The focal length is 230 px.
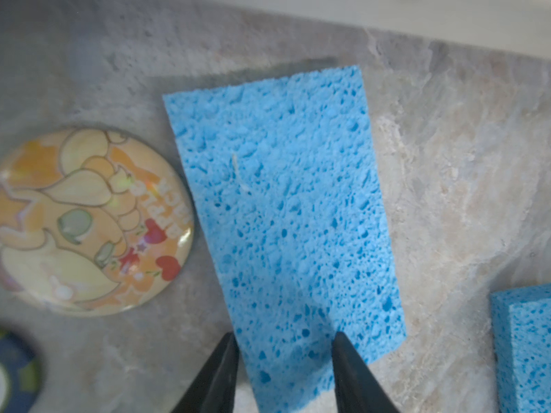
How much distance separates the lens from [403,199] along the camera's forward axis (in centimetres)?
12.1

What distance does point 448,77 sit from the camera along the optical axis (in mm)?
125

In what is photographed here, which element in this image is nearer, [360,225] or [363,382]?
[363,382]

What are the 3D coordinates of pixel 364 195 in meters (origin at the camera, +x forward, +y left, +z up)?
(0.100, -0.039, 0.004)

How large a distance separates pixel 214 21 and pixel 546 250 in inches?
10.00

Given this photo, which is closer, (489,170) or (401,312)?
(401,312)

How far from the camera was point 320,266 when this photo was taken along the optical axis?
0.096 m

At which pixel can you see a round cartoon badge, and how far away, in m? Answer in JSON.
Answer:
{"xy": [81, 221], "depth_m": 0.076}

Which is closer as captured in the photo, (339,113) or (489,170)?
(339,113)

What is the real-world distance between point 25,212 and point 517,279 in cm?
26.1

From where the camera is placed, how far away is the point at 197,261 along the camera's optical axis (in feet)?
0.306

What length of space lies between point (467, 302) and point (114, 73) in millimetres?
210

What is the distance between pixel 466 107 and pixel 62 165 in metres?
0.190

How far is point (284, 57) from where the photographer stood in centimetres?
10.0

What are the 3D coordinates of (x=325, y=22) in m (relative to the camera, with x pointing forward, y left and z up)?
(0.104, -0.023, 0.076)

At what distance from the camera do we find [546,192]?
157 millimetres

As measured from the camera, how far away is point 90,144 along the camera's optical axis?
7.6 centimetres

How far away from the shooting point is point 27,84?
0.249 ft
